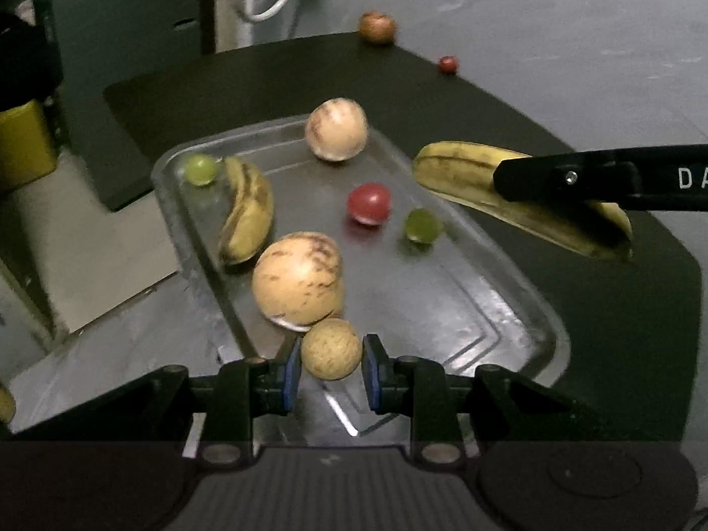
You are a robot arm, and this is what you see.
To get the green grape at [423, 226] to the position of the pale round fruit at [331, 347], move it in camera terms 66 mm to the left, 56 mm down and 119 mm back.
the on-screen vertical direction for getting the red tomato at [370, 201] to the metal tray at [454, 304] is down
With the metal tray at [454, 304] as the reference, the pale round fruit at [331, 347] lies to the left in the picture.
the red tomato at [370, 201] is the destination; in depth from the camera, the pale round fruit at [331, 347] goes farther
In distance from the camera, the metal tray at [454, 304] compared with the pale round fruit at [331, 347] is farther.
